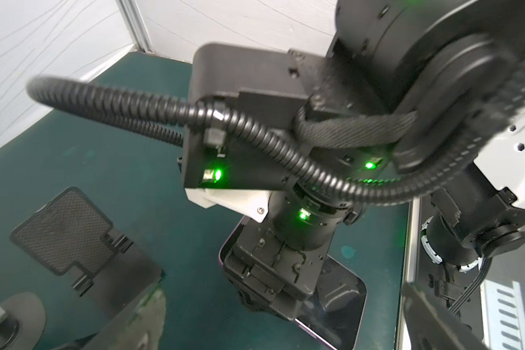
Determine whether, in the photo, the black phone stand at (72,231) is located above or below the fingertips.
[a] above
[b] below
a
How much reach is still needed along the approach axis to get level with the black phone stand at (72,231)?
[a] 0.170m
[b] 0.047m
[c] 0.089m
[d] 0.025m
a
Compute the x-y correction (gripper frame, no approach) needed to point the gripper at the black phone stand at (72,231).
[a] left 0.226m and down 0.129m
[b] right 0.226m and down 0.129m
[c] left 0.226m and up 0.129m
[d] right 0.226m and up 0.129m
a
